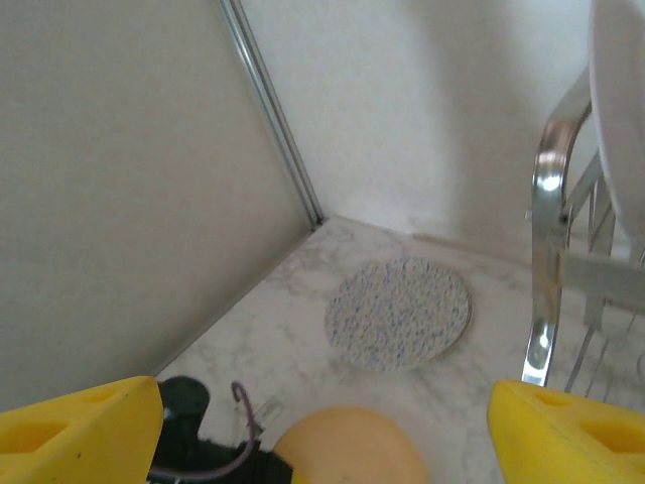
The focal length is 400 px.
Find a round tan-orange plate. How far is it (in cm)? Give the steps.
Pixel: (341, 444)
Endpoints: (275, 445), (413, 445)
Size in pixels = 413 - 275 = 138 px
True size ≈ 19.4 cm
Distance = focal length * true size / size in pixels = 400 * 19.4 / 138 = 56.2 cm
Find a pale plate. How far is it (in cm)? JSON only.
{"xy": [617, 25], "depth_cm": 23.9}
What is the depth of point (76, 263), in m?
0.703
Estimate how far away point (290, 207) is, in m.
1.033
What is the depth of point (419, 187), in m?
0.753
